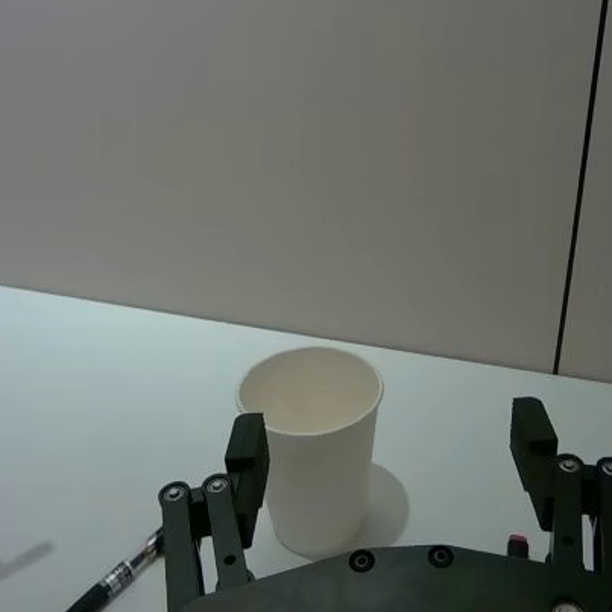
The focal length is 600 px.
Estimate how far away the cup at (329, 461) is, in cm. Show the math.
Actual size ≈ 12.5 cm
Opposite edges: (297, 350), (352, 538)
Size in pixels = sqrt((352 - 297)^2 + (538 - 350)^2) = 196 px
Depth = focal length * actual size / size in pixels = 600 * 12.5 / 196 = 38.3 cm
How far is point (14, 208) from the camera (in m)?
0.672
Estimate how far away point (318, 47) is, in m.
0.503
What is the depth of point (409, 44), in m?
0.481
